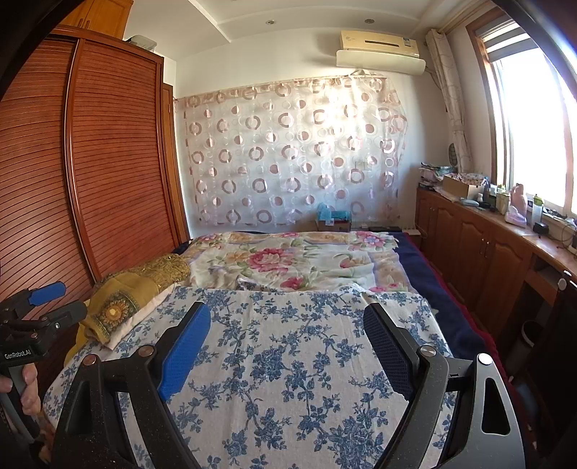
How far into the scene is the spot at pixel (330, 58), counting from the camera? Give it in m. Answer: 1.52 metres
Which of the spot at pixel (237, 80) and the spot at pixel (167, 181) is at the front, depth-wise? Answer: the spot at pixel (167, 181)
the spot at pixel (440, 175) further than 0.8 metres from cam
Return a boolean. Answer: true
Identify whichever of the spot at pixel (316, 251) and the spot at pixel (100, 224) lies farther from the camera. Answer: the spot at pixel (316, 251)
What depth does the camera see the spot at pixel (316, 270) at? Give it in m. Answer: 1.07 metres
